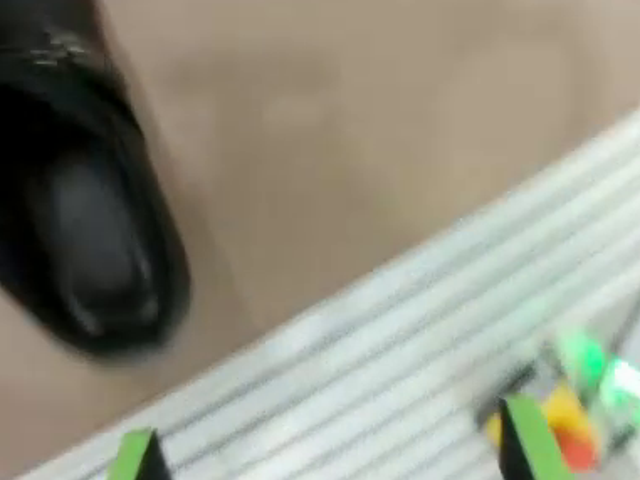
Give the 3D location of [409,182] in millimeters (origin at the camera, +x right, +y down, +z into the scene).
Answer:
(48, -31, 324)

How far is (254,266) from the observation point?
31.1 cm

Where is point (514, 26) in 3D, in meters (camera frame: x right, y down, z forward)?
(0.112, -0.124, 0.324)

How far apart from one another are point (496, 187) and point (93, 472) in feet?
1.230

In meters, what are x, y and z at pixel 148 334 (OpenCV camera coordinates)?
(-0.062, 0.034, 0.213)

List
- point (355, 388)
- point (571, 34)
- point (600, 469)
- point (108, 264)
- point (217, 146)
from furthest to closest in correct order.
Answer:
1. point (600, 469)
2. point (355, 388)
3. point (571, 34)
4. point (217, 146)
5. point (108, 264)

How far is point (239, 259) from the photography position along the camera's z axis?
1.011 ft

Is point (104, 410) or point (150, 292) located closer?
point (150, 292)

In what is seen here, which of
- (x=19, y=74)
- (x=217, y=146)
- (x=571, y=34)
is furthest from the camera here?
(x=571, y=34)

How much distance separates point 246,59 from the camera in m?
0.293

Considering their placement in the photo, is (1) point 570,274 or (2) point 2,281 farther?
(1) point 570,274

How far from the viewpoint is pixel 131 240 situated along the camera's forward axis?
21.1cm

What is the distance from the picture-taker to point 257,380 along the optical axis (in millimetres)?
467

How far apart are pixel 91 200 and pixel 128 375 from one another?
0.131 m

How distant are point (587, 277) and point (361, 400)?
0.236 m

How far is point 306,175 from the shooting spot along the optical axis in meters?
0.310

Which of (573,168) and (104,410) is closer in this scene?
(104,410)

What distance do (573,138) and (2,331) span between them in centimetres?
34.1

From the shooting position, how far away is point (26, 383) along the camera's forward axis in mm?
289

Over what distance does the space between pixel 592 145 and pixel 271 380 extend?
0.346 meters

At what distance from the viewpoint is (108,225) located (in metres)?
0.208

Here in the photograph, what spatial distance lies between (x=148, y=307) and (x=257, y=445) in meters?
0.299

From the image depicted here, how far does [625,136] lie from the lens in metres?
0.515
